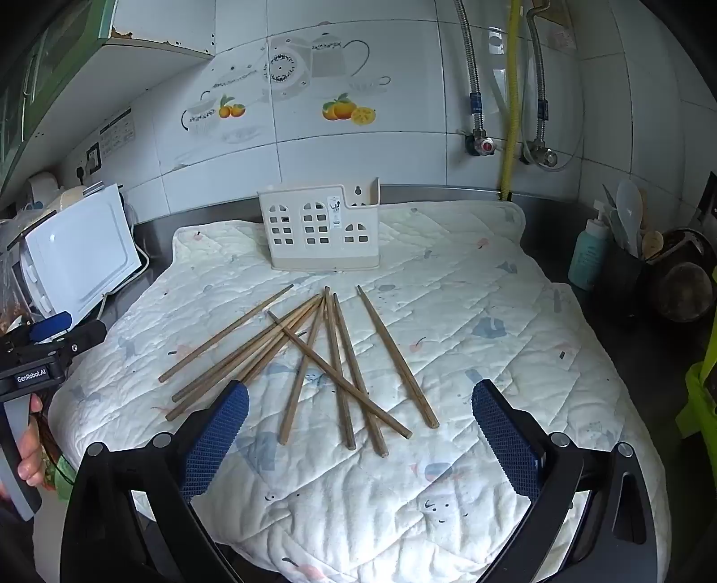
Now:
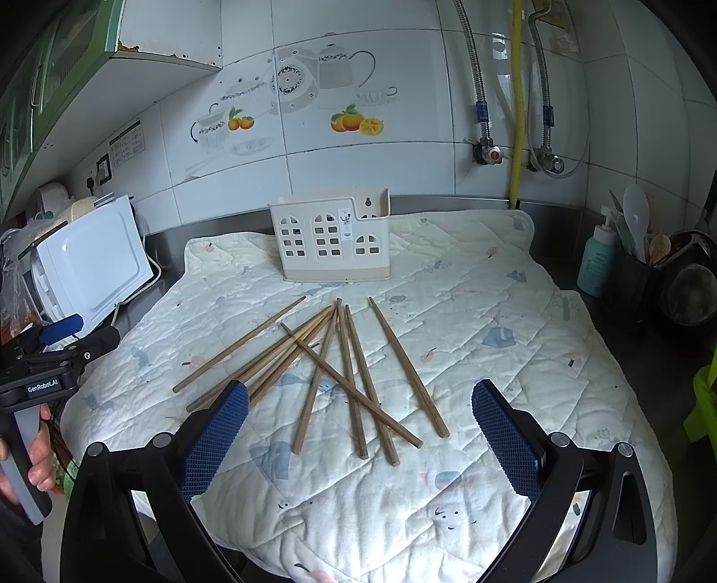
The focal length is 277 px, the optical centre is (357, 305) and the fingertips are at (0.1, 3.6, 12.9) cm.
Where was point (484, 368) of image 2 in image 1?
[474, 358]
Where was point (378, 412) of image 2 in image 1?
[366, 402]
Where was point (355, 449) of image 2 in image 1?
[343, 440]
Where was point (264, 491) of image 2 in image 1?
[250, 483]
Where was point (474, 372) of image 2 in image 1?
[464, 362]
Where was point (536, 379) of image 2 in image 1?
[527, 370]
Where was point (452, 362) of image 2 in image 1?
[441, 351]
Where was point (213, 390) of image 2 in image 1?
[199, 379]
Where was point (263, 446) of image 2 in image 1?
[249, 437]
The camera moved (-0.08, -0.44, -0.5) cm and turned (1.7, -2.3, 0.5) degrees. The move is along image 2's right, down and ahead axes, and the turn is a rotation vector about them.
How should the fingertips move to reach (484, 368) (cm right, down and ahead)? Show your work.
Same point in image 1: (474, 358)
Lens distortion: small
Without the rotation = (474, 358) rotated by (-1.7, 2.3, -0.5) degrees = (489, 367)
Disparity in x = 489 - 484 = 5 px, too small to triangulate
Estimated depth ≈ 26.7 cm
Right of the camera ≈ 13.4 cm
Down from the camera ≈ 6.7 cm
Offset = (right, down, depth) - fingertips = (13.4, 6.7, 26.7) - (0.1, 3.6, 12.9) = (13.3, 3.1, 13.8) cm
Is that point where the fingertips would close? no
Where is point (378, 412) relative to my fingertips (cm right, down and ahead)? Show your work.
Same point in image 1: (366, 402)
Lens distortion: small
Without the rotation = (366, 402) rotated by (-1.7, 2.3, -0.5) degrees = (378, 411)
Disparity in y = 411 - 412 = -1 px, too small to triangulate
Estimated depth ≈ 23.6 cm
Right of the camera ≈ 1.9 cm
Down from the camera ≈ 9.7 cm
Offset = (right, down, depth) - fingertips = (1.9, 9.7, 23.6) - (0.1, 3.6, 12.9) = (1.8, 6.1, 10.7) cm
Is that point where the fingertips would close? no
